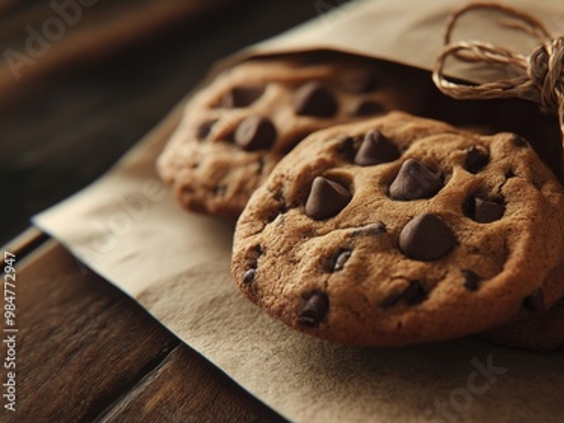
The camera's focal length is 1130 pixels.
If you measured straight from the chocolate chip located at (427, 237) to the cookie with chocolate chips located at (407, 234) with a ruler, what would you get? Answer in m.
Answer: 0.005
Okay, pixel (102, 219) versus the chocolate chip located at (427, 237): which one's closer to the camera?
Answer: chocolate chip located at (427, 237)
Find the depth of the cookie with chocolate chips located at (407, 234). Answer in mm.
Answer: 245
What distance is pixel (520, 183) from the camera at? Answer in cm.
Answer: 25.5
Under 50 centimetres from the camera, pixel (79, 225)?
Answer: Yes.
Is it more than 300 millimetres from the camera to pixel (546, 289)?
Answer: No.
